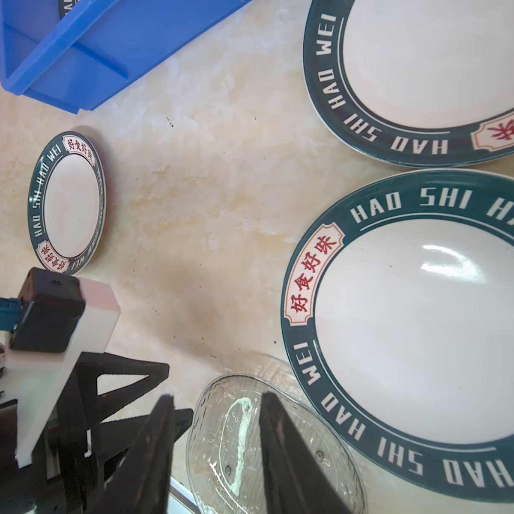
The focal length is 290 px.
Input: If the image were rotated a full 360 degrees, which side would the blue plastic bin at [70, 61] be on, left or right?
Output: left
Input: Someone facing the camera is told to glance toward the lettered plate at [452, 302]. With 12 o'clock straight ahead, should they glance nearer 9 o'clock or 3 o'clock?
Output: 9 o'clock
